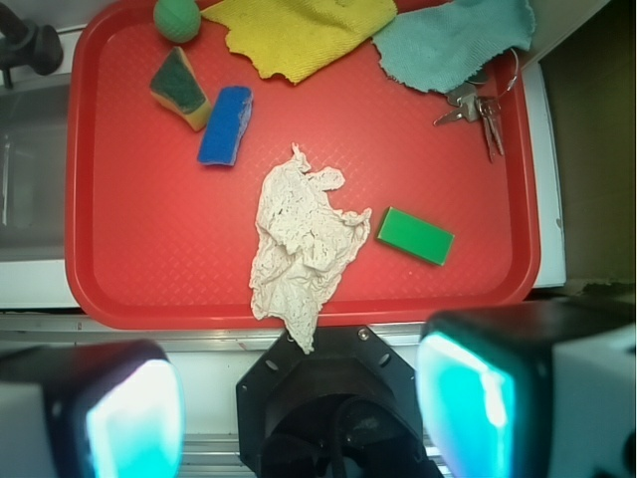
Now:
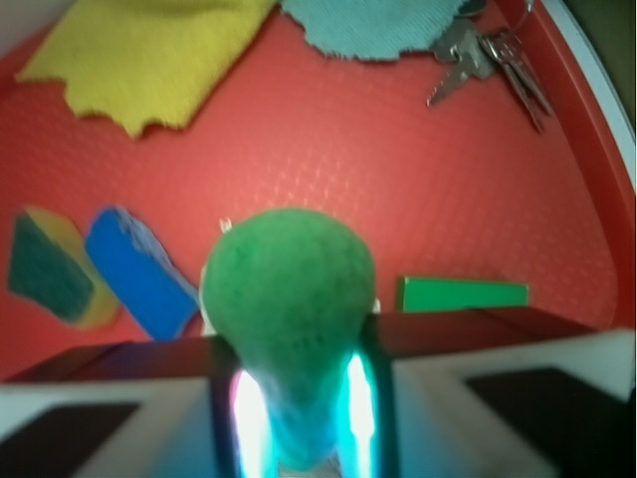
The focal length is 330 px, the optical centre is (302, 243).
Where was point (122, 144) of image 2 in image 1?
[253, 79]
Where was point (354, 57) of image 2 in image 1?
[403, 83]
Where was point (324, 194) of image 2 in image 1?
[360, 151]
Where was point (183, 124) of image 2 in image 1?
[295, 83]
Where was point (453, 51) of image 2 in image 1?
[458, 100]
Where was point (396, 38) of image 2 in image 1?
[429, 81]
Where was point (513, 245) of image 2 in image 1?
[455, 217]
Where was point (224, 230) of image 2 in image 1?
[293, 149]
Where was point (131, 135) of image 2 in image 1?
[262, 77]
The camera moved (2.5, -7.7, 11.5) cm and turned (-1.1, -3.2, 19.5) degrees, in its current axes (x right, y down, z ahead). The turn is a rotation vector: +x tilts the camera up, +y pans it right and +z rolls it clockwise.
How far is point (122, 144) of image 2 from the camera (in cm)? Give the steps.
In image 1: (253, 79)
Lens distortion: small
Without the rotation = (253, 79) rotated by (1.1, 3.2, -19.5) degrees = (218, 96)
Shift in x = 218 - 122 = 96 px
Pixels from centre = 218 - 302 = -84 px
Depth = (focal length * move right - pixels from centre * move ahead) / shift = (330 * 2.5 - (-84) * 11.5) / 96 = (825 - (-966)) / 96 = 1791 / 96 = 18.7 cm
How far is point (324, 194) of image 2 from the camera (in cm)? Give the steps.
In image 1: (360, 151)
Lens distortion: small
Without the rotation = (360, 151) rotated by (1.1, 3.2, -19.5) degrees = (343, 126)
Shift in y = 126 - 194 = -68 px
Pixels from centre = 126 - 243 = -117 px
Depth = (focal length * move down - pixels from centre * move ahead) / shift = (330 * (-7.7) - (-117) * 11.5) / (-68) = (-2541 - (-1345.5)) / (-68) = -1195.5 / (-68) = 17.6 cm
